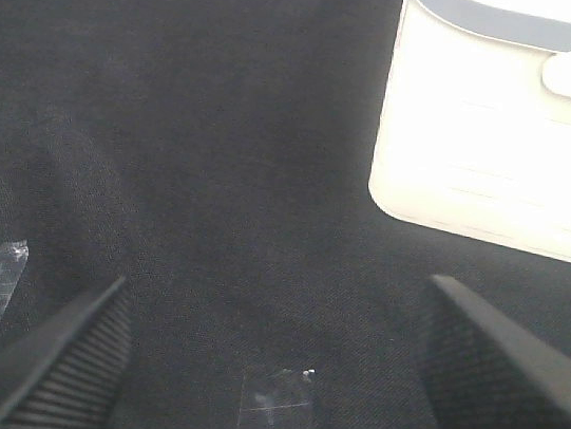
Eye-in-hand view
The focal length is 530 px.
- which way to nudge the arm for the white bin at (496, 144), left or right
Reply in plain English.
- To bring the tool in line with the white bin at (496, 144), nudge it right.
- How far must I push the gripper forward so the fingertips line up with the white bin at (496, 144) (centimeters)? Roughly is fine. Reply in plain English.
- The approach depth from the fingertips to the white bin at (496, 144) is about 21 centimeters.
